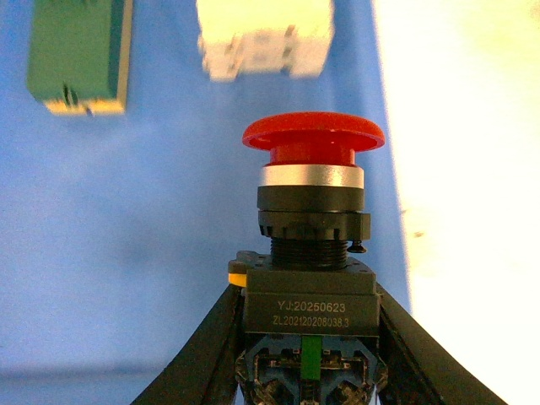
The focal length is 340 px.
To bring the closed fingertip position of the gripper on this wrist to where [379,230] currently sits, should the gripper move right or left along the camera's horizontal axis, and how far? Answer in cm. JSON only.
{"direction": "right", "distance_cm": 5.5}

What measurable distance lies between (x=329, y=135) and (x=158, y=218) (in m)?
0.136

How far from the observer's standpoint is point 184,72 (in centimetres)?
21.6

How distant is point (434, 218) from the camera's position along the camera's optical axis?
20.4 centimetres

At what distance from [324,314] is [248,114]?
0.524ft

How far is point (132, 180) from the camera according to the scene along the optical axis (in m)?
0.195

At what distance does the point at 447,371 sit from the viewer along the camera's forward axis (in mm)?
65

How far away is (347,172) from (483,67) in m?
0.223

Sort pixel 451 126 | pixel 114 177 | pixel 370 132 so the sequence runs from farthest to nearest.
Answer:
pixel 451 126 → pixel 114 177 → pixel 370 132

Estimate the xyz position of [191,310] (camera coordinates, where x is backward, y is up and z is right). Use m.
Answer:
(-0.178, -0.054, -0.042)

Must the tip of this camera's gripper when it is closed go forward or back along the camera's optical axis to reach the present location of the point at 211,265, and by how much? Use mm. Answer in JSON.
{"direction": "forward", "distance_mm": 81}

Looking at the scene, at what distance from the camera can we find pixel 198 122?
0.678 feet

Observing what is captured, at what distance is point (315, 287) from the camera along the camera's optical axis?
0.077 meters

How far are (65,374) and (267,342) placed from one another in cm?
14.5

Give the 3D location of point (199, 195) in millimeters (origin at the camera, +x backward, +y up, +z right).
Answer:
(-193, 7, -40)

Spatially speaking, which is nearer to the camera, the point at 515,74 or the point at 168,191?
the point at 168,191

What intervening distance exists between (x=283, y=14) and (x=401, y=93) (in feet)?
0.308

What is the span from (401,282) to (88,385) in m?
0.173

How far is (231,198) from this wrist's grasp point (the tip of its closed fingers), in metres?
0.099

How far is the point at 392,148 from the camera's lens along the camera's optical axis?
0.693ft

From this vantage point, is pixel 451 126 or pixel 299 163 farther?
pixel 451 126

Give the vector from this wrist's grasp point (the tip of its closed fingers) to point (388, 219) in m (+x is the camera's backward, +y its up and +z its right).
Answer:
(-0.098, 0.014, 0.062)

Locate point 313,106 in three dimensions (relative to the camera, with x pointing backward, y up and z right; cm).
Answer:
(-21.4, 6.4, 2.8)

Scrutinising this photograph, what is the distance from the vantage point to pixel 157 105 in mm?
209

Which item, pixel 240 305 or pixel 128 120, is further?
pixel 128 120

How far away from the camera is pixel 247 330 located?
0.077 m

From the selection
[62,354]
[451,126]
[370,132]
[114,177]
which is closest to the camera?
[370,132]
